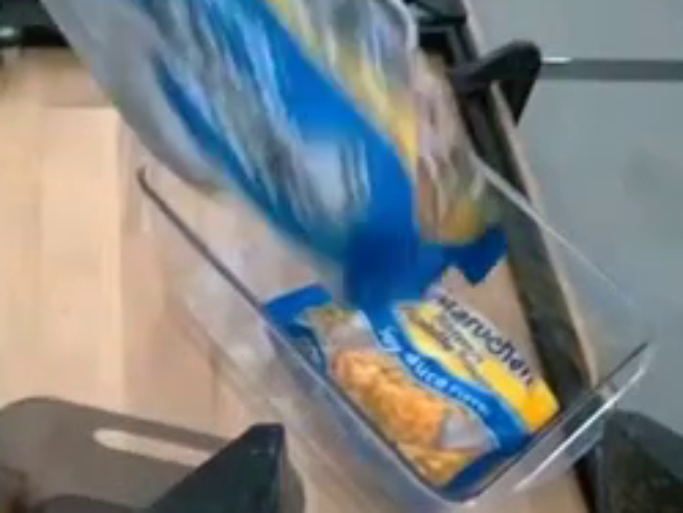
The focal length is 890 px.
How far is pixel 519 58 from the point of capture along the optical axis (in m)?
0.637

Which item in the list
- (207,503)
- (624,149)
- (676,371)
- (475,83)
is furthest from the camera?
(624,149)

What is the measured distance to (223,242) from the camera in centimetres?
55.1

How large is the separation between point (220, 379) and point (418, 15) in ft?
1.063

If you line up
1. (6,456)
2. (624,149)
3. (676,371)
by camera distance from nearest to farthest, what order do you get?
(6,456) < (676,371) < (624,149)

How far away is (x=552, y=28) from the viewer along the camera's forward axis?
80.65 inches

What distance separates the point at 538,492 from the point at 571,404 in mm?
53

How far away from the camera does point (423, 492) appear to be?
0.450 m

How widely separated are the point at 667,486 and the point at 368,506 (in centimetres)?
39.4

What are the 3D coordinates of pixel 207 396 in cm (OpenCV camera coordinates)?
(-7.3, 7.7, 48.6)

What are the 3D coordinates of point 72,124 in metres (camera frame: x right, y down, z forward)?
(-0.174, -0.084, 0.586)

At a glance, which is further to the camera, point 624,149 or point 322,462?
point 624,149

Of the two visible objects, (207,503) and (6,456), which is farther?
(6,456)

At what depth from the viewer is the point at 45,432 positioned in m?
0.459

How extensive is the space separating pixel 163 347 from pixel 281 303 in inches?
2.78

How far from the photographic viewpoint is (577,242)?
168.2 cm

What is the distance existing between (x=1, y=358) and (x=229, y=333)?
124 mm

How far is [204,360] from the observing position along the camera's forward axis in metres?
0.499

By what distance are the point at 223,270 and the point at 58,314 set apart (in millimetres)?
98

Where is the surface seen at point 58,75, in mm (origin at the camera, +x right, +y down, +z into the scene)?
(-190, -121, 612)

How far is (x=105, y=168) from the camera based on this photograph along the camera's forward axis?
1.867ft

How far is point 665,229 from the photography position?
1733 mm

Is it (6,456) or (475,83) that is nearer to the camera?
(6,456)
